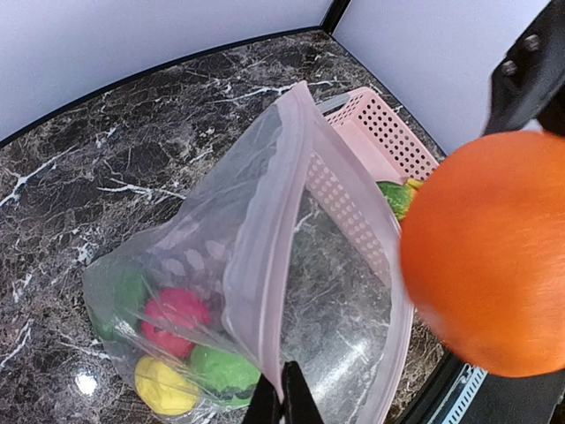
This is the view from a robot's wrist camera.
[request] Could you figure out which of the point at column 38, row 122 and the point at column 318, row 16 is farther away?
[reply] Of the point at column 38, row 122 and the point at column 318, row 16, the one with the larger depth is the point at column 318, row 16.
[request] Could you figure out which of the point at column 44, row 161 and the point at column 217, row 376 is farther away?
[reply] Of the point at column 44, row 161 and the point at column 217, row 376, the one with the larger depth is the point at column 44, row 161.
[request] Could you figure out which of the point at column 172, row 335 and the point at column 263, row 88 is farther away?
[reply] Of the point at column 172, row 335 and the point at column 263, row 88, the one with the larger depth is the point at column 263, row 88.
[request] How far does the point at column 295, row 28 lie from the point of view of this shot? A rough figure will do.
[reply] The distance between the lens and the point at column 295, row 28 is 0.67 m.
